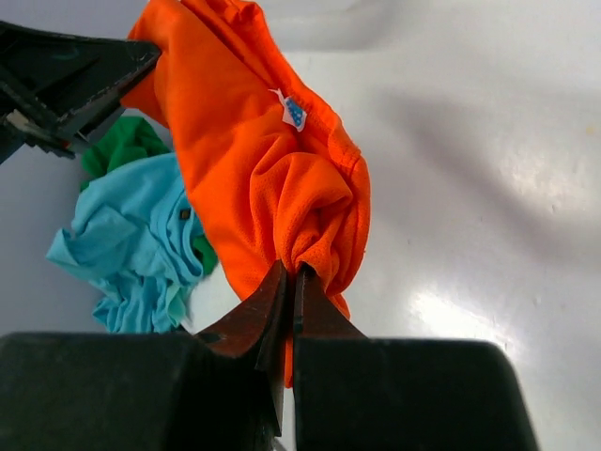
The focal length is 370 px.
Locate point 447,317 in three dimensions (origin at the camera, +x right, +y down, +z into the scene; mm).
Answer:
(112, 75, 295)

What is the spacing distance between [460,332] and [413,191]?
0.396ft

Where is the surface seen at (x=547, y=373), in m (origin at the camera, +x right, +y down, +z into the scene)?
(0.161, 0.101, 0.246)

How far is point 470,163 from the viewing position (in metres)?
0.287

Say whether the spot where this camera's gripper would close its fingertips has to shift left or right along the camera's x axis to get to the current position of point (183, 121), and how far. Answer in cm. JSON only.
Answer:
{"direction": "left", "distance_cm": 6.2}

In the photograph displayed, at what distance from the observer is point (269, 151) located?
0.553ft

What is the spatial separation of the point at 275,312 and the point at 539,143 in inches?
9.72

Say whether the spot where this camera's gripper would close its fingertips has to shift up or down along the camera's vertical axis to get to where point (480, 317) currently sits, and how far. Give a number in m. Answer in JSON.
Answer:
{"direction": "down", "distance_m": 0.052}

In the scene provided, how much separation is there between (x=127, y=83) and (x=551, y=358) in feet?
1.111

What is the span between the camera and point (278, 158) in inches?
6.56

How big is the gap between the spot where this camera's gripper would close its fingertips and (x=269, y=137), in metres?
0.066

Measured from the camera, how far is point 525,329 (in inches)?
10.07

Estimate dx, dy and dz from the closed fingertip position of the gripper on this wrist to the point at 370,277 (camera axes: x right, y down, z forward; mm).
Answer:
(64, 32, 197)

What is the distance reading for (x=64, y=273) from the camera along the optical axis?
0.637 meters

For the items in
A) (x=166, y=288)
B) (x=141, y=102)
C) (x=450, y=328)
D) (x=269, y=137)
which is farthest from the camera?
(x=166, y=288)

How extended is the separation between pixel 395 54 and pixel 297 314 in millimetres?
314

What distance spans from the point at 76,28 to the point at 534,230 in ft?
2.120

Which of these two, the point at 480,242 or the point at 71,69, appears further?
the point at 480,242

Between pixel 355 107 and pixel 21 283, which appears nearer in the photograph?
pixel 355 107

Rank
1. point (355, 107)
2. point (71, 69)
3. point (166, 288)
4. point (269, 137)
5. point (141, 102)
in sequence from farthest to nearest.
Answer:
point (166, 288)
point (355, 107)
point (141, 102)
point (71, 69)
point (269, 137)

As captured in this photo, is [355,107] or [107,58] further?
[355,107]

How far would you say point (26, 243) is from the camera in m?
0.584

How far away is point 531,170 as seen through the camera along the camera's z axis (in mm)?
258

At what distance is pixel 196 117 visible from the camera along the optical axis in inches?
7.83

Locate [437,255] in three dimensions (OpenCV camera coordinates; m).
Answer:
(0.106, 0.026, 0.302)

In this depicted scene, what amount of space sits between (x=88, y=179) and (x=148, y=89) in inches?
17.40

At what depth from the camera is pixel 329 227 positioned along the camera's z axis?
5.48 inches
